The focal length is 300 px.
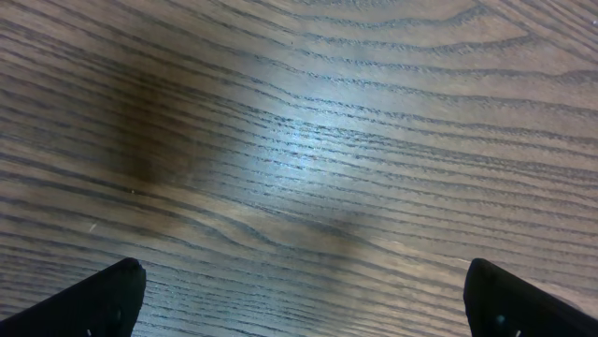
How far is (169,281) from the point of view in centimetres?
12.8

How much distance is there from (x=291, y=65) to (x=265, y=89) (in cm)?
1.5

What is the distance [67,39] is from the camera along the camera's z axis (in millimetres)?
111

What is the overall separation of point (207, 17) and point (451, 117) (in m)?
0.12

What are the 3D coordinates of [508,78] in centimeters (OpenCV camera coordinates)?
(10.6, -4.6, 15.2)

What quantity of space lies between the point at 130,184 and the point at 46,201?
0.101ft

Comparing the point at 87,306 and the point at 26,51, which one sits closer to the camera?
the point at 87,306

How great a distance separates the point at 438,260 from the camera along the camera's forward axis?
15.6 centimetres

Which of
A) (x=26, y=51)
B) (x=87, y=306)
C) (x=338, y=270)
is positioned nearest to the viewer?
(x=87, y=306)

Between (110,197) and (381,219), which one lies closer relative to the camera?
(110,197)

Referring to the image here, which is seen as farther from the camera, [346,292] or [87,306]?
[346,292]

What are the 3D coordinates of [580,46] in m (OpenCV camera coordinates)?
(0.149, -0.065, 0.159)

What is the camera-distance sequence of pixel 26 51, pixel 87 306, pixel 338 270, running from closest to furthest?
pixel 87 306 < pixel 26 51 < pixel 338 270

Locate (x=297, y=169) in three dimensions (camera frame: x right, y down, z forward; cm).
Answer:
(-0.1, 0.0, 13.5)

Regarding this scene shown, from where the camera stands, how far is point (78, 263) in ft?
0.39

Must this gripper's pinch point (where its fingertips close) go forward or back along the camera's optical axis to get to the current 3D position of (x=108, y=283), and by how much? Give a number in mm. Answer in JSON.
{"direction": "back", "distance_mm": 17}

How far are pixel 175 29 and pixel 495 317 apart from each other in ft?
0.46

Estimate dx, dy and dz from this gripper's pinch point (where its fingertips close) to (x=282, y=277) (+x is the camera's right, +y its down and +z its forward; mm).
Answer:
(-7, 16, 44)

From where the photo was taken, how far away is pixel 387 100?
5.51 inches

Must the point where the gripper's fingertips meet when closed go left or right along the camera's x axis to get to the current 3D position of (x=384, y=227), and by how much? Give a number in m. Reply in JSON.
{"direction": "right", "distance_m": 0.042}

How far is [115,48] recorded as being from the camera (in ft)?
0.38

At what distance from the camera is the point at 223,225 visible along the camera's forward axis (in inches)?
5.14

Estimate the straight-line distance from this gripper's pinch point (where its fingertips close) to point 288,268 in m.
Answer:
0.04

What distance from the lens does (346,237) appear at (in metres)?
0.14

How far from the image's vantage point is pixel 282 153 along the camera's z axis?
132 mm

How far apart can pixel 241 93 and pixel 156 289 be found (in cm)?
9.0

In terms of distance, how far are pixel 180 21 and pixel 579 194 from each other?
0.22 m
